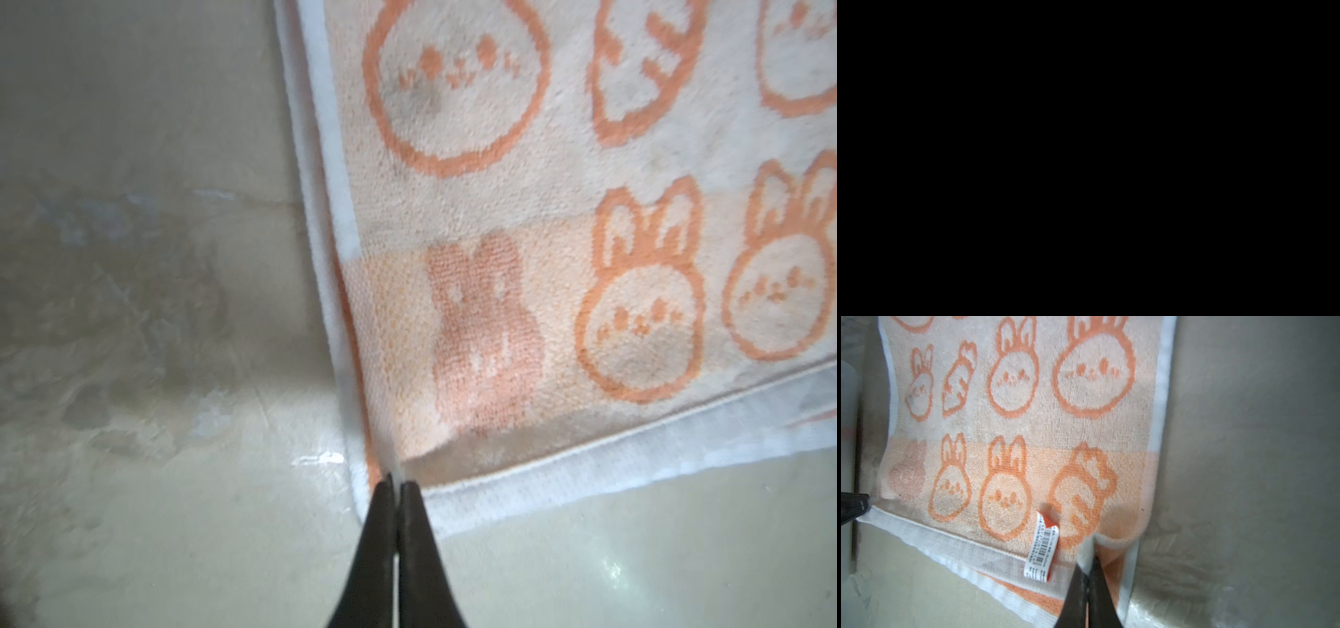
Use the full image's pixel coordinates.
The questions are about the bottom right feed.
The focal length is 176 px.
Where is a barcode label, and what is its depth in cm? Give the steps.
Position in the image: (1041, 548)
Edges: (1032, 545), (1055, 550)
Size in the image = sqrt((1055 - 1032)^2 + (550 - 545)^2) = 24 px
Actual size: about 1.5 cm
Distance from the camera = focal length * actual size / size in the image = 176 * 1.5 / 24 = 11.0 cm
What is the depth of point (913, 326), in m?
0.170
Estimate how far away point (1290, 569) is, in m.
0.073
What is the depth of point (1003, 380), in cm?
12.5
